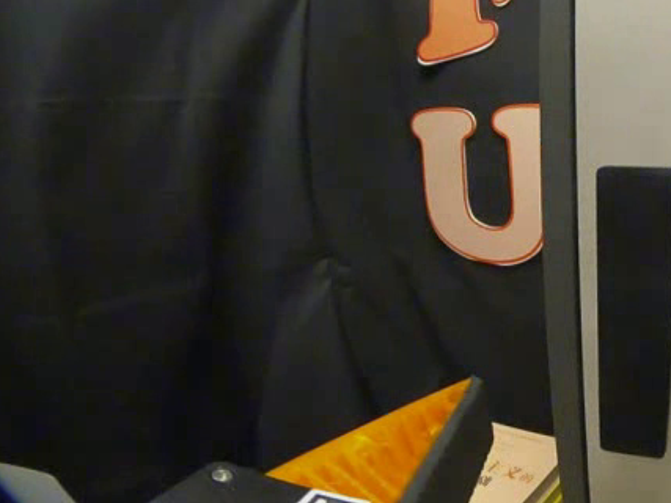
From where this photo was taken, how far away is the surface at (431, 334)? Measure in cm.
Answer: 99.5 centimeters.
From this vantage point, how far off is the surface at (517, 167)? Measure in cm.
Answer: 77.1 centimeters.
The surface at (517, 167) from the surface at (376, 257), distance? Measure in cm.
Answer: 37.3 centimeters.
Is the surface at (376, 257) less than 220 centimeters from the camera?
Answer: Yes.
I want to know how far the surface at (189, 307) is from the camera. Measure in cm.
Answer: 104.4 centimeters.
